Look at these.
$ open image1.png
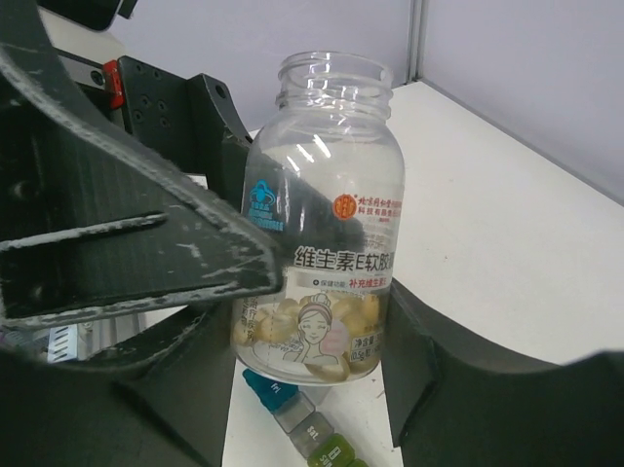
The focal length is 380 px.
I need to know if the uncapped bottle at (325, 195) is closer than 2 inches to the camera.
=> No.
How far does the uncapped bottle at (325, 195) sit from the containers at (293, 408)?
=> 13.5 inches.
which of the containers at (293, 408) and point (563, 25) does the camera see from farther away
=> Point (563, 25).
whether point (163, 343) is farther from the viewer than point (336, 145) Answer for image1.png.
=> No.
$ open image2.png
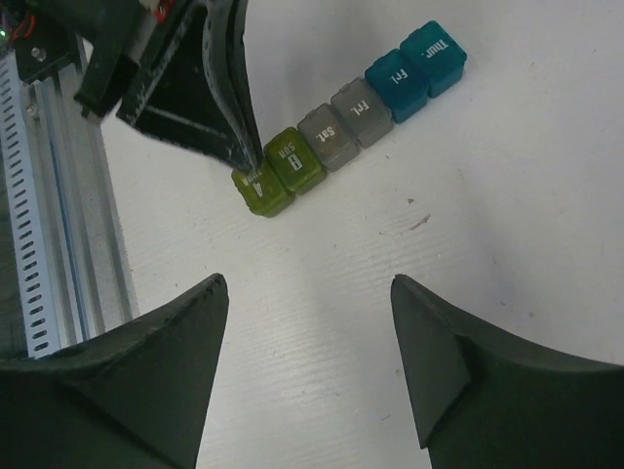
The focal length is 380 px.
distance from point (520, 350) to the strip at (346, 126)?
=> 8.1 inches.
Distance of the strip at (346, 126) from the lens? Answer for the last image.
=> 10.1 inches.
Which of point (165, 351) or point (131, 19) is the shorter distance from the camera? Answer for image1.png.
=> Point (165, 351).
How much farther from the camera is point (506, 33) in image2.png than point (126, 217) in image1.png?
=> 6.2 inches.
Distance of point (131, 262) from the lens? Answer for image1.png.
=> 3.9 inches.
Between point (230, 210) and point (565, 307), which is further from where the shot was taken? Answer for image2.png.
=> Point (230, 210).
